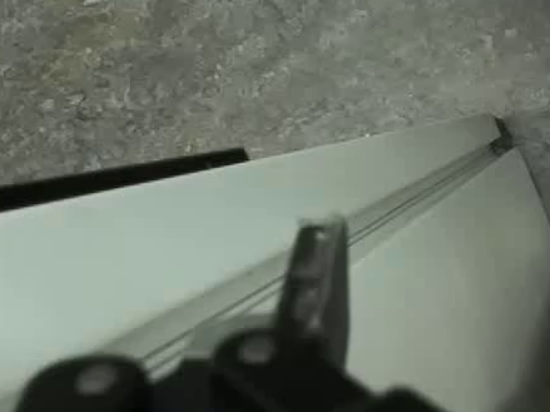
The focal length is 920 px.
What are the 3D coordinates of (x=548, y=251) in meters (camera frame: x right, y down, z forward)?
(0.342, 0.058, 1.124)

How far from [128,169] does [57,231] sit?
0.054 metres

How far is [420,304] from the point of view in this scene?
50.2 centimetres

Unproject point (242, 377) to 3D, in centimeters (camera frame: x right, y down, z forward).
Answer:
(-0.4, 2.1, 11.4)

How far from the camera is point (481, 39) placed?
1.298 m

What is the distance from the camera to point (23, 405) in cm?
11.2

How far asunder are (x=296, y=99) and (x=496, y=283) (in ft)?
2.502

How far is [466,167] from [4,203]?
25.80 inches

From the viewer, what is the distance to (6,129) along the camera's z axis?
5.408 ft

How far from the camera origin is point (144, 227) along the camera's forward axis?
285mm

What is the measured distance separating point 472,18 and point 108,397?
1.262 m

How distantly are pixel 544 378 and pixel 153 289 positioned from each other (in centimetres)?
51.6

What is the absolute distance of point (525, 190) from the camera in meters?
1.162

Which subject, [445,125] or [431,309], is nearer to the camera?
[431,309]

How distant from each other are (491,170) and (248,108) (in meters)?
0.582

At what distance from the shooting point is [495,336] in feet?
2.070

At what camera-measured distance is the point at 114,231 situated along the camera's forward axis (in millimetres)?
270

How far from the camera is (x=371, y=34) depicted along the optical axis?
1365mm

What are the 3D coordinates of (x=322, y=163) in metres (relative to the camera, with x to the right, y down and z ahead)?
(0.023, -0.021, 0.441)
